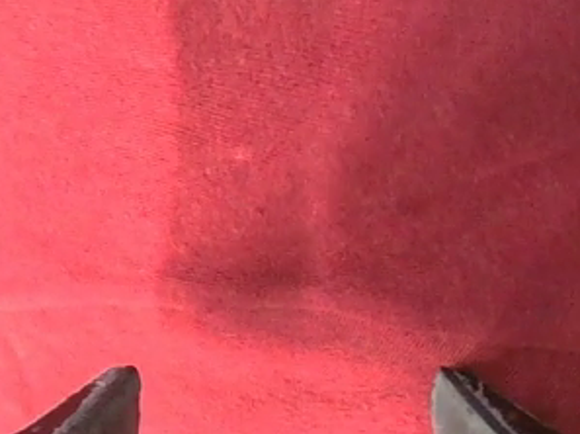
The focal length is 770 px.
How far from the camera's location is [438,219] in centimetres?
12.7

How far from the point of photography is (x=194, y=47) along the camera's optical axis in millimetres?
133

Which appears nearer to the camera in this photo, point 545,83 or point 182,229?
point 545,83

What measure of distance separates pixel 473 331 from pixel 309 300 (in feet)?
0.101

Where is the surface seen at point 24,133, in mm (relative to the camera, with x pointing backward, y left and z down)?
(-159, 54, -17)

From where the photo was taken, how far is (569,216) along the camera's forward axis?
0.385 feet

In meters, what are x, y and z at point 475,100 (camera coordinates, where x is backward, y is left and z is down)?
(-0.116, -0.028, -0.017)

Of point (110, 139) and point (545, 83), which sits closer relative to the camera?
point (545, 83)

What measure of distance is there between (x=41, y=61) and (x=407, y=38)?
0.073 metres

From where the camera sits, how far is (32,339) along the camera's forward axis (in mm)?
191

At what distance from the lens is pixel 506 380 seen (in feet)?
0.436

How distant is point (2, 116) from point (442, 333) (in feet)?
0.325

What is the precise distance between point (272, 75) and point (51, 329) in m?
0.093

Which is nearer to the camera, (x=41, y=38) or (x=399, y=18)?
(x=399, y=18)

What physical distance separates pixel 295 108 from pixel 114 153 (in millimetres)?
41

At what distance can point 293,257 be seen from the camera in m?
0.141

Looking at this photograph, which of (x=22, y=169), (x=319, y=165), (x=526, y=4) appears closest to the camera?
(x=526, y=4)

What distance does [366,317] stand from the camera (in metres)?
0.140

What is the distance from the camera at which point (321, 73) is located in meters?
0.125

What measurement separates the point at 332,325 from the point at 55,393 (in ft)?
0.296

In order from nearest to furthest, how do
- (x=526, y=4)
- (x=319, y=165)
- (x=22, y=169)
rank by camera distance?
(x=526, y=4) → (x=319, y=165) → (x=22, y=169)

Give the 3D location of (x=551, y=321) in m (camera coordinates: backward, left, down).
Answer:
(-0.126, -0.044, 0.017)

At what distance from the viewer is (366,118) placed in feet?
0.409
